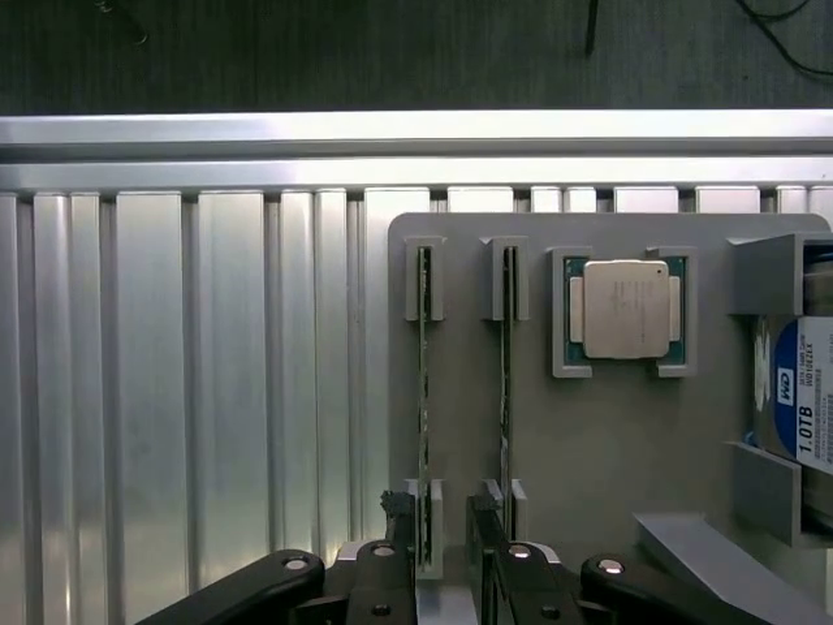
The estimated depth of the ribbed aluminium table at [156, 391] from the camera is 24.4 cm.
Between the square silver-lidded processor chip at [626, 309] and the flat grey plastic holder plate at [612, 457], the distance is 7.0 cm.
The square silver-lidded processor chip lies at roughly 22.3 cm from the camera.
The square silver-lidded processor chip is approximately 3.7 cm in width.
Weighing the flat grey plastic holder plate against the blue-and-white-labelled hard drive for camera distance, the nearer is the blue-and-white-labelled hard drive.
